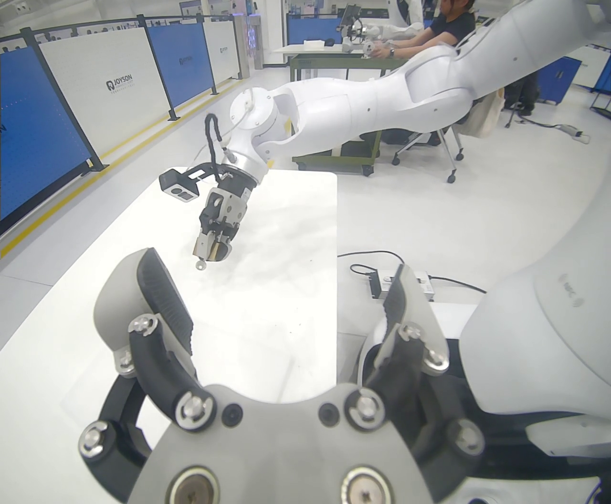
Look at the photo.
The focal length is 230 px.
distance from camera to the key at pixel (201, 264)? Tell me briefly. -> Around 0.390 metres.
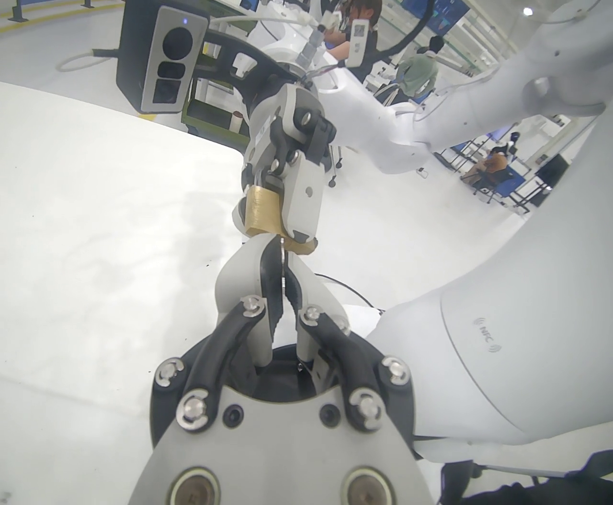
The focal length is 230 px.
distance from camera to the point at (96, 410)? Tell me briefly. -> Around 0.203 metres.
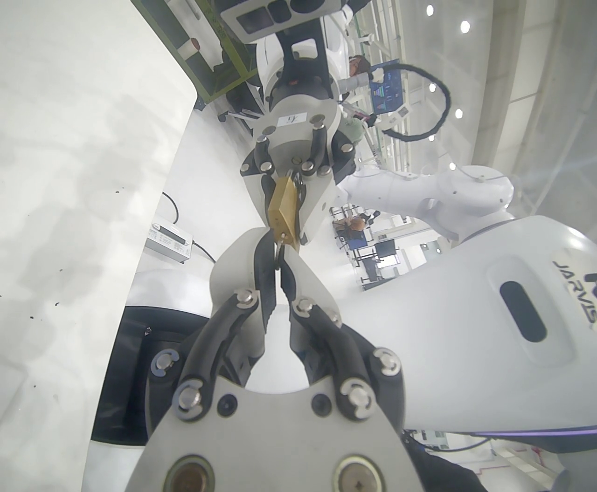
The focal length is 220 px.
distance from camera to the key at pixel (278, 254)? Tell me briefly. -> Around 0.123 metres.
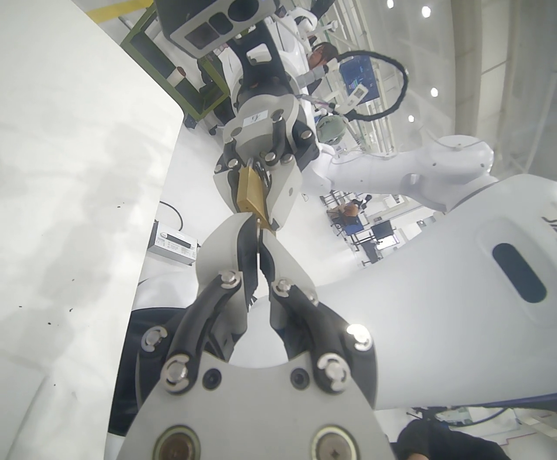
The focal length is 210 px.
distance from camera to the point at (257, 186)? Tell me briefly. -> Around 0.139 metres.
